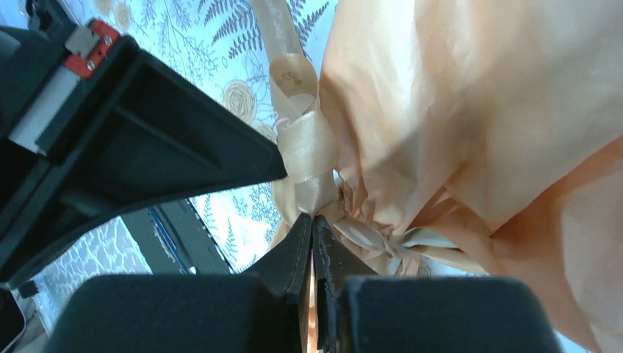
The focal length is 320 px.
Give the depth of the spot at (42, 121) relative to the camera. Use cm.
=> 10.4 centimeters
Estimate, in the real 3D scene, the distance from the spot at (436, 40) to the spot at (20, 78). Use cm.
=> 13.4 centimeters
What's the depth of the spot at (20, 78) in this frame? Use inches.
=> 3.9 inches
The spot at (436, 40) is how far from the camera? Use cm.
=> 10.3 centimeters
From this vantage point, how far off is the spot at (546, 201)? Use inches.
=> 4.5 inches
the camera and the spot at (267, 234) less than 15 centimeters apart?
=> no
